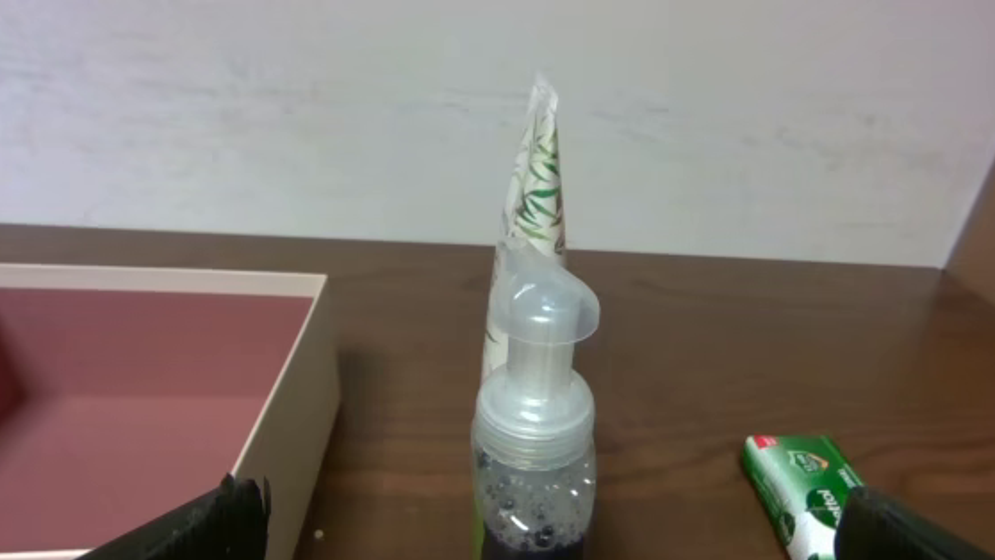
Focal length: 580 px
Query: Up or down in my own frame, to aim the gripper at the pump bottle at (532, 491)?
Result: down
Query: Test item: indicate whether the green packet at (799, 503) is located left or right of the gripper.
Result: right
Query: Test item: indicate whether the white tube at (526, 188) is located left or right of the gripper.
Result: left
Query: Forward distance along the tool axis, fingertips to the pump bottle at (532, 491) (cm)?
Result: 7.6 centimetres
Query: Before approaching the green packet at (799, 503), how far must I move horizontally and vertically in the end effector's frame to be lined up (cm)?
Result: right by 13.0 centimetres, down by 14.2 centimetres
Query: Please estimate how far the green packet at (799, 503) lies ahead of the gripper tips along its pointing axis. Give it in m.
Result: 0.163 metres
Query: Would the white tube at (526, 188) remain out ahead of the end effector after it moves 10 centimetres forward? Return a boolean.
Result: true
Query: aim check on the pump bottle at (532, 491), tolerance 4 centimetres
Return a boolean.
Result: false
